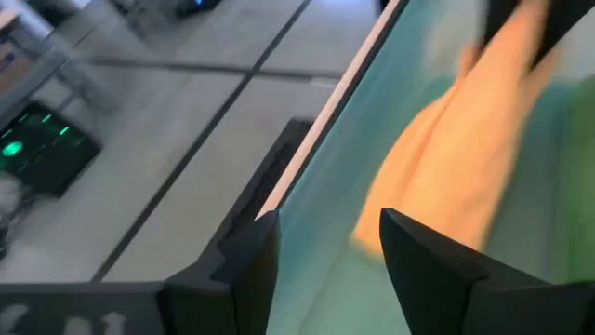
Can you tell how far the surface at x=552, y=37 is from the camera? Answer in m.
around 0.136 meters

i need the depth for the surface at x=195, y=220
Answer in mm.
around 1385 millimeters

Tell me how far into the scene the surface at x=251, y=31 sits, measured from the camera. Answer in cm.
around 209.9 centimeters

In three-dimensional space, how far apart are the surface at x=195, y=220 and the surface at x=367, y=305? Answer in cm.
around 134.4 centimeters

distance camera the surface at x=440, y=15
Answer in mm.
around 250 millimeters

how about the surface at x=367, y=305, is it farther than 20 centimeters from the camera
no

